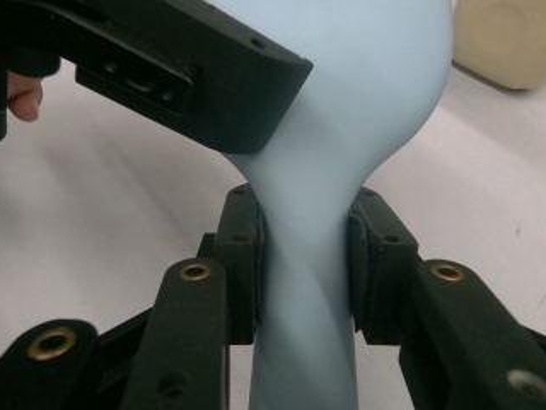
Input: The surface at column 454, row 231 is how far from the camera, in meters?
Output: 0.202 m
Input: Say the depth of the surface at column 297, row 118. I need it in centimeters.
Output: 8.4 cm
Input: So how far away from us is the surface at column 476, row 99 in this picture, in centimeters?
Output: 26.3 cm
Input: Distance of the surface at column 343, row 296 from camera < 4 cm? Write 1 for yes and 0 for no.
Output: 0
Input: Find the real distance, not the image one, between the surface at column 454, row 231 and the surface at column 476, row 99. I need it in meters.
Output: 0.117 m
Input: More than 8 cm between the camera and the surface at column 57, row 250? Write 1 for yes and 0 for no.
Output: 1
